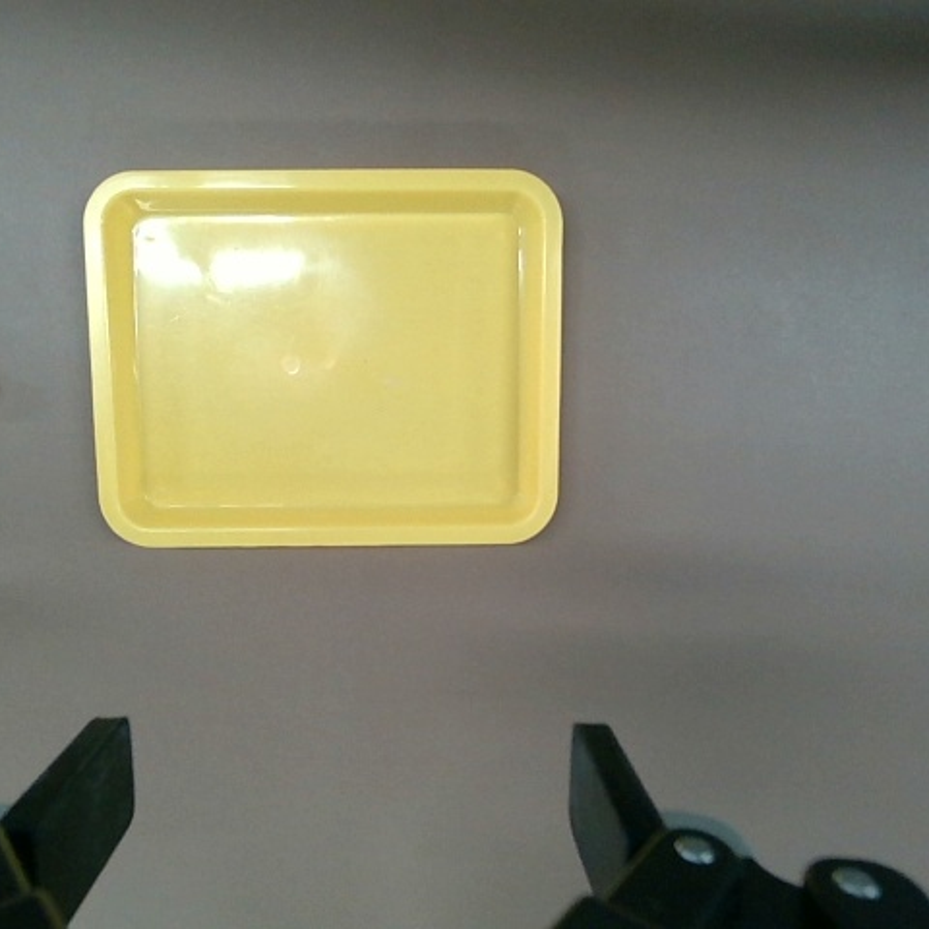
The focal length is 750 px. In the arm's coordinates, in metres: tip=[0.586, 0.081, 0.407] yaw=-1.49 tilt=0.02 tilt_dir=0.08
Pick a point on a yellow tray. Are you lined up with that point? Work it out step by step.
Yellow tray: at (328, 347)
Spot straight below the gripper: (388, 496)
Offset right in the image ~ -0.044 m
Offset up in the image ~ 0.113 m
Image right, in the arm's axes = (cos(yaw), sin(yaw)) = (cos(-1.49), sin(-1.49)) = (0.081, -0.997)
Image up, in the arm's axes = (-sin(yaw), cos(yaw)) = (0.997, 0.081)
Move = offset right * image right + offset up * image up = -0.044 * (0.081, -0.997) + 0.113 * (0.997, 0.081) = (0.109, 0.053) m
New position = tip + move = (0.586, 0.081) + (0.109, 0.053) = (0.695, 0.134) m
Length of the move = sqrt(0.109**2 + 0.053**2) = 0.121 m
Lined up (within 0.02 m)? 0.121 >= 0.02, so no
